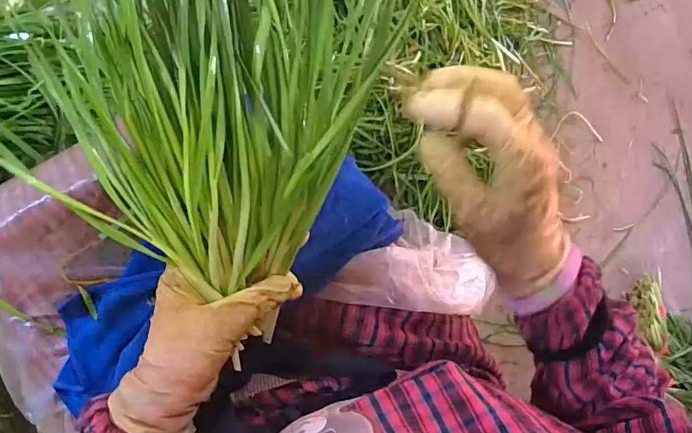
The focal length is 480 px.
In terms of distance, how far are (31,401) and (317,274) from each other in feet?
0.936

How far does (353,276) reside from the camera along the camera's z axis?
0.366m

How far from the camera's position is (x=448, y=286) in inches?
16.47

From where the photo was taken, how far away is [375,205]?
0.404m

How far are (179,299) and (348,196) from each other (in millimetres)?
158

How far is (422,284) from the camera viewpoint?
382 millimetres

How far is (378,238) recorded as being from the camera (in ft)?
1.246

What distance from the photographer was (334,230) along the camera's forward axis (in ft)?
1.200

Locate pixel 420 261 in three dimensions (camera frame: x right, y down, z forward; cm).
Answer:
(6.3, 3.8, 39.5)

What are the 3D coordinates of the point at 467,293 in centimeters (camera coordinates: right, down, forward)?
(11.4, 7.2, 42.9)

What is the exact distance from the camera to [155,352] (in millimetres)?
277

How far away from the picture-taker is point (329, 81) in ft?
0.892

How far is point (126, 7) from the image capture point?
0.258 metres

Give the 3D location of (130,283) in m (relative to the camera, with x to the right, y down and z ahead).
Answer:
(-0.168, 0.059, 0.357)

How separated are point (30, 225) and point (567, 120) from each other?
94.6 centimetres

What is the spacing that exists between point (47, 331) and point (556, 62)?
3.286 feet
